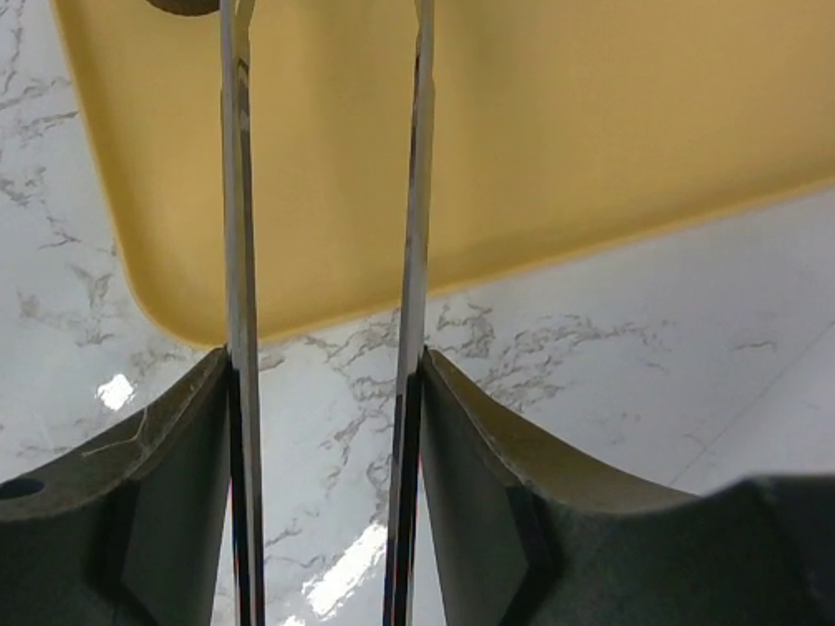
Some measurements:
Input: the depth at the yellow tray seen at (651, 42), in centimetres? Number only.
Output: 20.8
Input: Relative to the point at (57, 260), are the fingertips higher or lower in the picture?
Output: lower
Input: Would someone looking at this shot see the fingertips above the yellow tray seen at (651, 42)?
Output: no
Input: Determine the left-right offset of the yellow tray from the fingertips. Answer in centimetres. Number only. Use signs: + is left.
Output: -10.6
